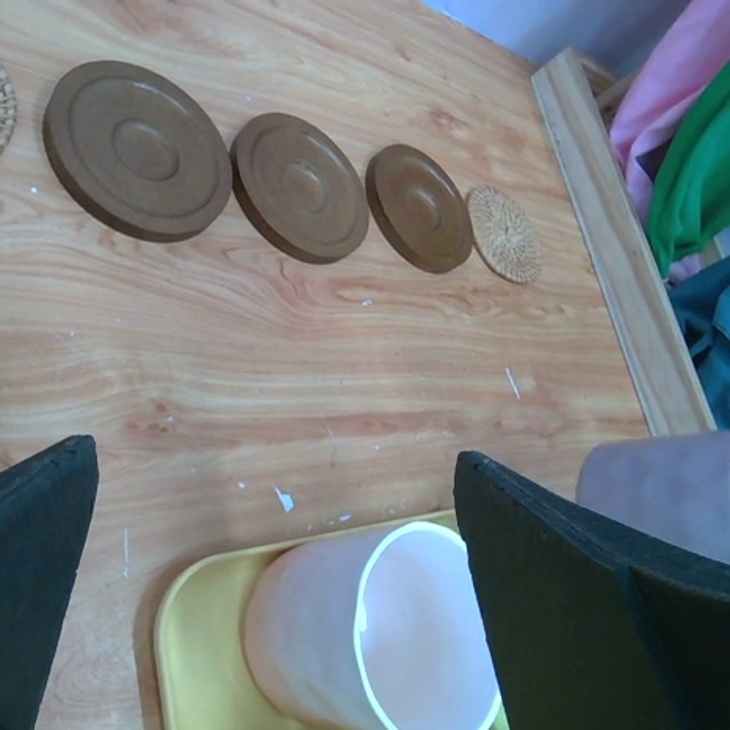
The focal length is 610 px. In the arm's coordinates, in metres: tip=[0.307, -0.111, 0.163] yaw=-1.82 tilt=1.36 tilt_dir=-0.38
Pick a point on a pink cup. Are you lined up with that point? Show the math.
Pink cup: at (376, 644)
Spot straight below the gripper: (83, 549)
Offset right in the picture ≈ 0.151 m
Offset up in the picture ≈ -0.032 m
Picture right, in the arm's axes = (cos(yaw), sin(yaw)) = (cos(-1.82), sin(-1.82)) = (-0.247, -0.969)
Picture up, in the arm's axes = (-sin(yaw), cos(yaw)) = (0.969, -0.247)
Move = offset right × picture right + offset up × picture up = 0.151 × (-0.247, -0.969) + (-0.032) × (0.969, -0.247) = (-0.068, -0.138) m
Goal = tip + move = (0.307, -0.111) + (-0.068, -0.138) = (0.239, -0.249) m
Length of the move = √((-0.068)² + (-0.138)²) = 0.154 m
Lined up (within 0.02 m)? 0.154 ≥ 0.02, so no
